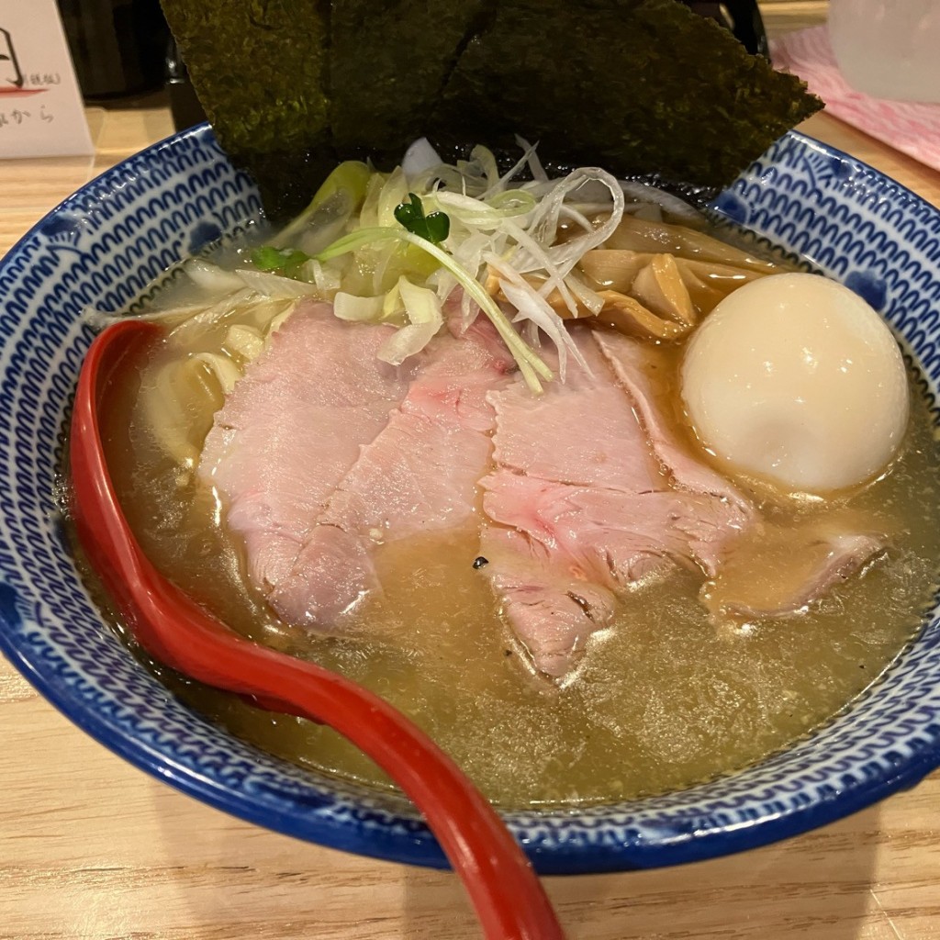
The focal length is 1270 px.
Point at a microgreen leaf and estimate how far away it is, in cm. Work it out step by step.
Location: (279, 261)
Endpoints: (251, 257), (308, 261)
Size in pixels = sqrt((308 - 251)^2 + (261 - 257)^2) = 57 px
True size ≈ 1.4 cm
Depth = focal length * true size / size in pixels = 1270 * 1.4 / 57 = 31.2 cm
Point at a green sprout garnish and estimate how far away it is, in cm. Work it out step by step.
Location: (422, 221)
Endpoints: (397, 206), (446, 236)
Size in pixels = sqrt((446 - 397)^2 + (236 - 206)^2) = 57 px
True size ≈ 1.4 cm
Depth = focal length * true size / size in pixels = 1270 * 1.4 / 57 = 31.2 cm
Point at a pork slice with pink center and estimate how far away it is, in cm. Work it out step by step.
Location: (402, 478)
Endpoints: (298, 622), (498, 343)
Size in pixels = sqrt((498 - 298)^2 + (622 - 343)^2) = 343 px
True size ≈ 7.2 cm
Depth = focal length * true size / size in pixels = 1270 * 7.2 / 343 = 26.7 cm
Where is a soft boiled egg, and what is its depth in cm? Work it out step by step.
Location: (796, 385)
Endpoints: (700, 326), (898, 444)
Size in pixels = sqrt((898 - 700)^2 + (444 - 326)^2) = 230 px
True size ≈ 5.0 cm
Depth = focal length * true size / size in pixels = 1270 * 5.0 / 230 = 27.6 cm
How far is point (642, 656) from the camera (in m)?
0.251
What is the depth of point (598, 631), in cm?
25.3
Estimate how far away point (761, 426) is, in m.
0.272
